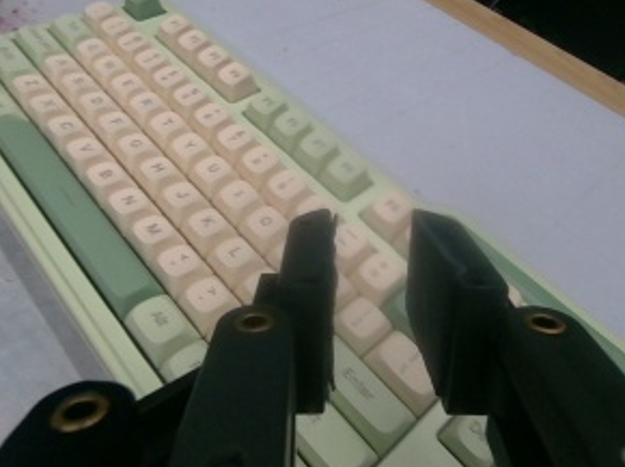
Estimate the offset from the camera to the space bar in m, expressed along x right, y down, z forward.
(-0.075, 0.018, 0.169)

